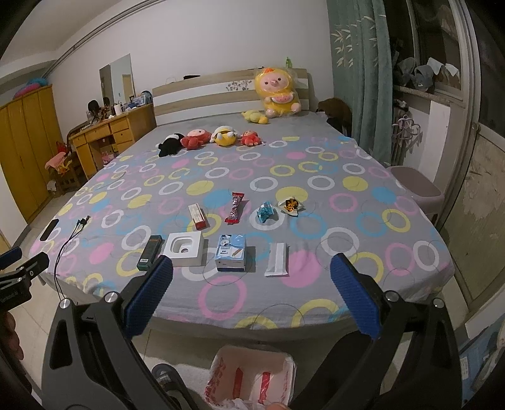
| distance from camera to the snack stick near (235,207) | 57.8 cm |
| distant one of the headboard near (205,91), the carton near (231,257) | the headboard |
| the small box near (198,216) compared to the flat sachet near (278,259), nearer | the flat sachet |
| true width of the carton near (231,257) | 6.4 cm |
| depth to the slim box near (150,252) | 45.2 cm |
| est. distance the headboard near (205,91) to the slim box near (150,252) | 192.6 cm |
